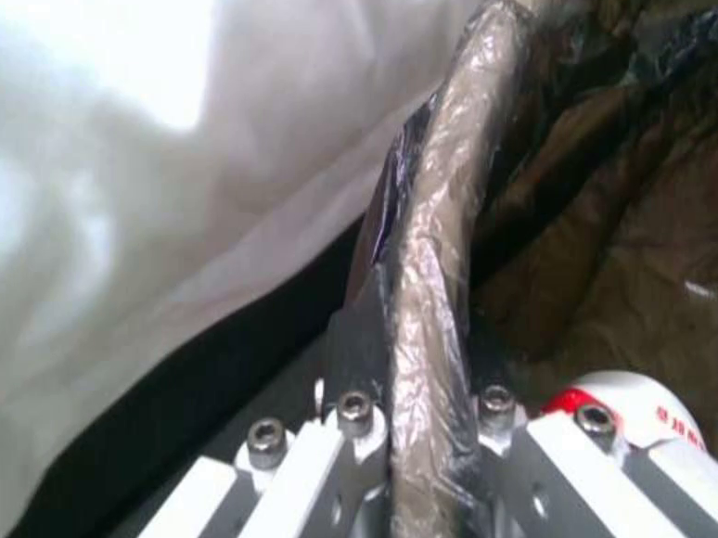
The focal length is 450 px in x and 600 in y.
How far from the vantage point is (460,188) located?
0.114 m

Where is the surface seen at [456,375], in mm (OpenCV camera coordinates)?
(21, 17, 96)

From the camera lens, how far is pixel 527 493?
8.5 cm

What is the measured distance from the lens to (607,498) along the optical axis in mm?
69

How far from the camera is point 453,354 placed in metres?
0.097

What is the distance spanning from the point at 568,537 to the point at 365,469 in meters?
0.038

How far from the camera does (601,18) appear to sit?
157 millimetres

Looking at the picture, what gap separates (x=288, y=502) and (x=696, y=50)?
0.202 meters

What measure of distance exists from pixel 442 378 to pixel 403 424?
0.035 feet

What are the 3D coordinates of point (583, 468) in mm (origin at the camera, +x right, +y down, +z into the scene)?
(37, 25, 74)

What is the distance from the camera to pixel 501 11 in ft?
0.441

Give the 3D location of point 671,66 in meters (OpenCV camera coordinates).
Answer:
(0.125, -0.061, 0.181)

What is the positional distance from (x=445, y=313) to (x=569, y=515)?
39mm

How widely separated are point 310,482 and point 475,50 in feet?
0.325

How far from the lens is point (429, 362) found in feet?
0.317

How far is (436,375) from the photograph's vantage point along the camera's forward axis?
9.6 cm

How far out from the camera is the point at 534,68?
0.147 meters
